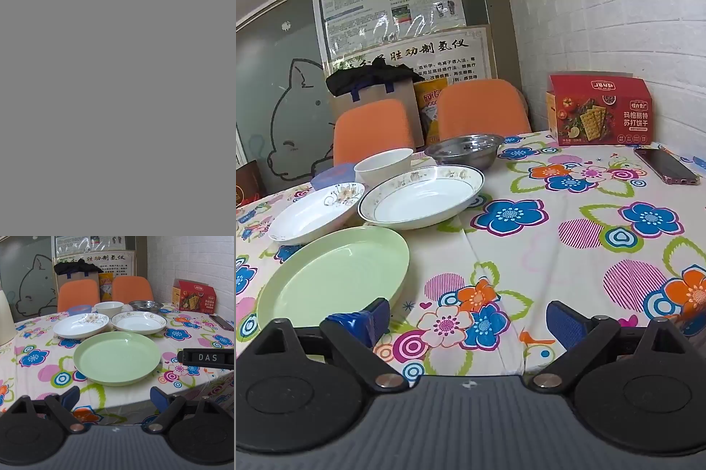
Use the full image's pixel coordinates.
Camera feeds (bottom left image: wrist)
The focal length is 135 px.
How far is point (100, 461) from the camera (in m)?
0.038
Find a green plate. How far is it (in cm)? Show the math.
Pixel: (117, 358)
Opposite edges: (73, 358), (160, 358)
Size in pixels = 160 − 73 = 87 px
Actual size ≈ 17.3 cm
Depth = focal length × actual size / size in pixels = 135 × 17.3 / 87 = 26.8 cm
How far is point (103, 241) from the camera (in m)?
1.069
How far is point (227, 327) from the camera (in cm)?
41.0
